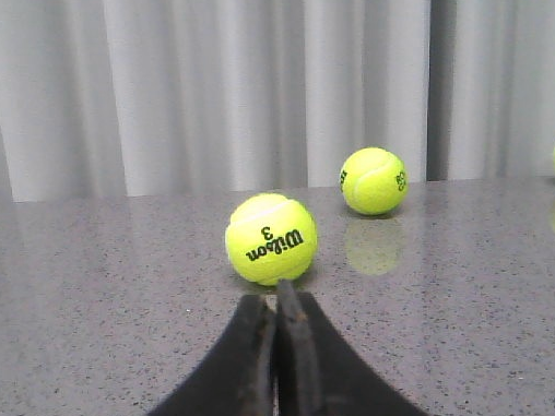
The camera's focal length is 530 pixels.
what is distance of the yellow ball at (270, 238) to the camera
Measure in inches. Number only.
14.6
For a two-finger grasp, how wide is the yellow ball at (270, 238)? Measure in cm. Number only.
6.7
